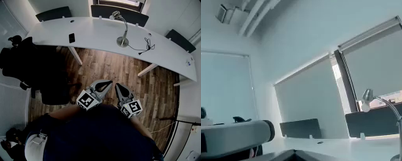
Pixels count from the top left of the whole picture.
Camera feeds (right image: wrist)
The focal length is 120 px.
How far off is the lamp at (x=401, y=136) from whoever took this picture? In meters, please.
0.42
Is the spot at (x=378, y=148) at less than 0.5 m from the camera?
Nope.
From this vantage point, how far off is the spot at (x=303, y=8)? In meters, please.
1.64
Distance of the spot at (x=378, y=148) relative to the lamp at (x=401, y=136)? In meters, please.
0.33
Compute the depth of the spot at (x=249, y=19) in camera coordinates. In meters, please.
1.86
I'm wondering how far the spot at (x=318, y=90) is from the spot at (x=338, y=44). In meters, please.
0.63
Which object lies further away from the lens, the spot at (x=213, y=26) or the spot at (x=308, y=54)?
spot at (x=213, y=26)
